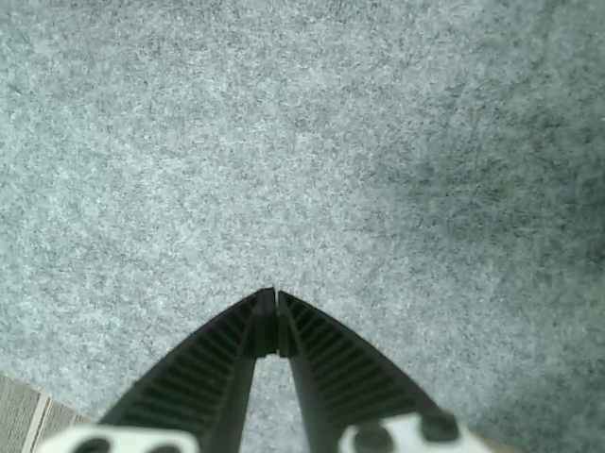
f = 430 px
> What's the z-distance of the spot at 17,114 from the camera in meters? Digits only.
0.229
> How far does the camera sit from the spot at 102,98 in meters? Digits only.
0.220
> Where along the depth axis is the spot at 203,317, counting from the camera in meters? Digits only.
0.229
> Tell me the distance from the viewpoint to the spot at 136,362. Answer in meters. Digits only.
0.238
> Need depth of the spot at 365,185 from the camera. Answer in meters. Digits only.
0.206
